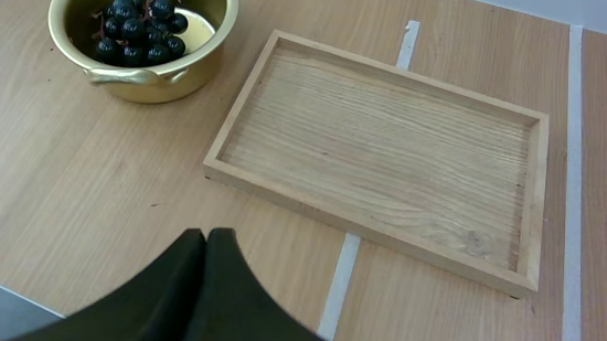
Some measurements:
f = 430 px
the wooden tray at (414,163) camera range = 36.7 centimetres
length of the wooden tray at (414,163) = 26.2 centimetres
